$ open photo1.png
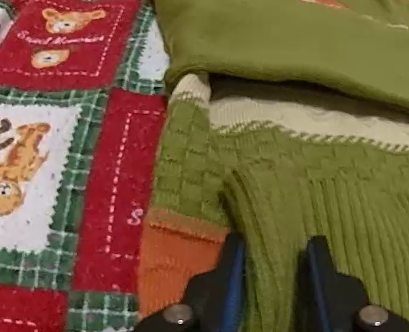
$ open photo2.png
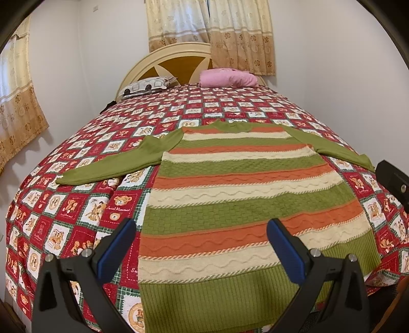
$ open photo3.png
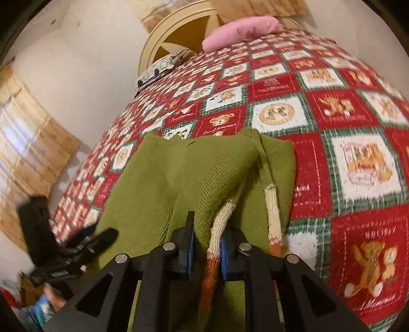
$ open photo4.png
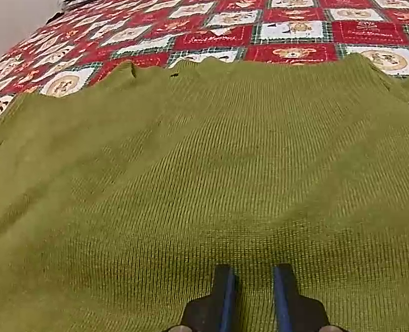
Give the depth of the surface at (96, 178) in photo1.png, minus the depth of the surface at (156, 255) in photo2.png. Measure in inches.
-2.0 in
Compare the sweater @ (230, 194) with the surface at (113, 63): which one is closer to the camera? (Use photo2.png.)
The sweater @ (230, 194)
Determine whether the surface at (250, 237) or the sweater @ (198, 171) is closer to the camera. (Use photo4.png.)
The surface at (250, 237)
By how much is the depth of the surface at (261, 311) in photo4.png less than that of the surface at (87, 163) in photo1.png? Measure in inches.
1.6 in
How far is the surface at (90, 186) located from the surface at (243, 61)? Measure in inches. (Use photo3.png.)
About 24.8 in
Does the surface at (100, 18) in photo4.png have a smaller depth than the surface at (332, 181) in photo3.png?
No
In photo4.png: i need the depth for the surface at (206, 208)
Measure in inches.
About 5.0 in
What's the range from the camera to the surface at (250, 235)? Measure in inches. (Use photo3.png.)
About 3.9 in
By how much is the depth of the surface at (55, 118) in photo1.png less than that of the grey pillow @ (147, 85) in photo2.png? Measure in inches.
45.1 in
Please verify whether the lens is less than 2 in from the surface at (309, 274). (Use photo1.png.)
No
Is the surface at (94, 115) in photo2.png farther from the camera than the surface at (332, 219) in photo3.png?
Yes
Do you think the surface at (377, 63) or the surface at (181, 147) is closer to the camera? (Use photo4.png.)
The surface at (181, 147)
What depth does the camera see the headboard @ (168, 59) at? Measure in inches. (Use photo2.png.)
About 53.5 in
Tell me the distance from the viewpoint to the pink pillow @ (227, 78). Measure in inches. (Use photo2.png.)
About 44.6 in
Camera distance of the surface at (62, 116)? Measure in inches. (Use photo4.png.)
About 10.1 in
